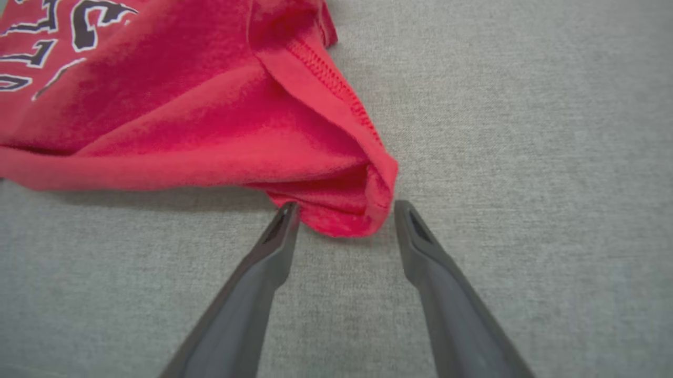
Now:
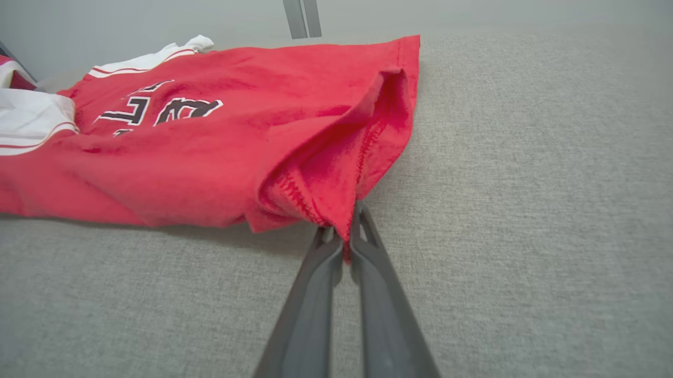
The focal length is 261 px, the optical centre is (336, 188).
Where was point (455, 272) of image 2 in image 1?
[440, 98]
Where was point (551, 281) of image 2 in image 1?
[526, 95]
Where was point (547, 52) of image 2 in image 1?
out of view
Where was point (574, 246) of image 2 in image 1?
[546, 70]
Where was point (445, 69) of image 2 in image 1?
out of view
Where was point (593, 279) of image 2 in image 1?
[563, 91]
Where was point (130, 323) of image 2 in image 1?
hidden
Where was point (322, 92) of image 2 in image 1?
out of view
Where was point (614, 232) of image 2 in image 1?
[581, 59]
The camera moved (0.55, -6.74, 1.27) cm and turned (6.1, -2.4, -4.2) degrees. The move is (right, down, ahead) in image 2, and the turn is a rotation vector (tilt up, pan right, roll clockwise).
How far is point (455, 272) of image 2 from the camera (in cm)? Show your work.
In image 1: (440, 98)
Lens distortion: small
With the camera's turn undone = (440, 98) rotated by (-6.1, 2.4, 4.2) degrees = (455, 135)
Parallax in y = 135 - 272 = -137 px
Pixels from centre = 135 - 188 = -53 px
Depth = (focal length * move down - pixels from centre * move ahead) / parallax = (261 * (-6.74) - (-53) * 1.27) / (-137) = (-1759.14 - (-67.31)) / (-137) = -1691.83 / (-137) = 12.3 cm
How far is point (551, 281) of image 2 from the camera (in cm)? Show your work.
In image 1: (526, 95)
Lens distortion: small
With the camera's turn undone = (526, 95) rotated by (-6.1, 2.4, 4.2) degrees = (543, 137)
Parallax in y = 137 - 281 = -144 px
Pixels from centre = 137 - 188 = -51 px
Depth = (focal length * move down - pixels from centre * move ahead) / parallax = (261 * (-6.74) - (-51) * 1.27) / (-144) = (-1759.14 - (-64.77)) / (-144) = -1694.37 / (-144) = 11.8 cm
